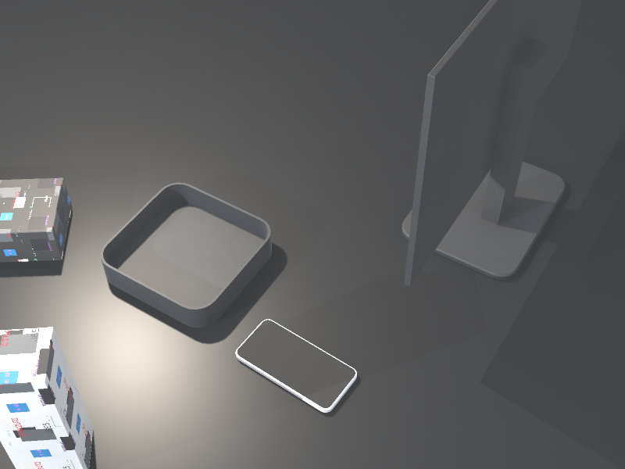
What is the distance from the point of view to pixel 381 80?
145.4 centimetres

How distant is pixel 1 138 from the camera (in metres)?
1.371

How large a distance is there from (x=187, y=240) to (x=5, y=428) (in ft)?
1.313

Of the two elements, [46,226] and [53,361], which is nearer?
[53,361]

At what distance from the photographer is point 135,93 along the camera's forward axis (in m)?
1.439

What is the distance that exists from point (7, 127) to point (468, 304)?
2.497ft

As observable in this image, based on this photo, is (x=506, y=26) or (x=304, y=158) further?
(x=304, y=158)

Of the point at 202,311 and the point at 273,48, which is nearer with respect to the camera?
the point at 202,311

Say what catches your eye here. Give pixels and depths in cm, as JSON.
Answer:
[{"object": "tray", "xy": [187, 254], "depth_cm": 121.2}]

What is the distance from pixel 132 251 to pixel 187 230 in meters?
0.082

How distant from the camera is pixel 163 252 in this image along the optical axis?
1.215m

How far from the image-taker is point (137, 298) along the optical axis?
1166 mm

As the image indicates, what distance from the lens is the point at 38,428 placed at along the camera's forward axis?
0.908 metres

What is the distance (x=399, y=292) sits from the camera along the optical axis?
1170 mm

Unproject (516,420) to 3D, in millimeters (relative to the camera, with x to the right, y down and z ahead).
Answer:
(239, 218, 1045)

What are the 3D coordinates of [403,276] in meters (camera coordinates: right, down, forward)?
(0.121, 0.056, 1.188)

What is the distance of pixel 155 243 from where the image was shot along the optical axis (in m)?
1.225

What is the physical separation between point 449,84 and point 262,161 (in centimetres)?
51.8
